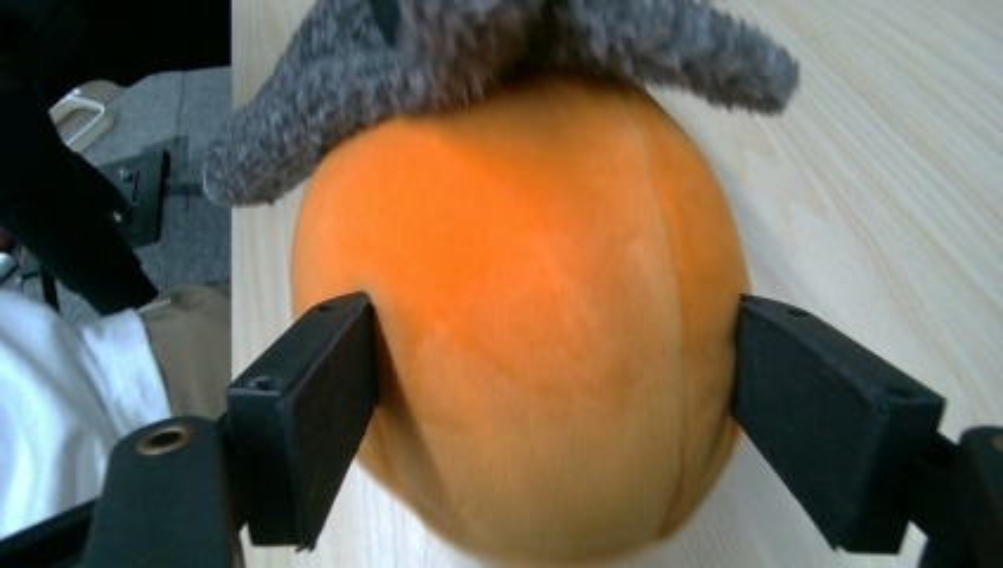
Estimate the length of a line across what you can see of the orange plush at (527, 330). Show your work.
Physical size ~ 7.2 cm
Edge pixels: (379, 374), (744, 266)
Apparent size = sqrt((744 - 379)**2 + (374 - 266)**2) = 381 px
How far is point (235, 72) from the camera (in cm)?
32.4
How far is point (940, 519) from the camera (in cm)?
6.2
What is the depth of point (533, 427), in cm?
8.3
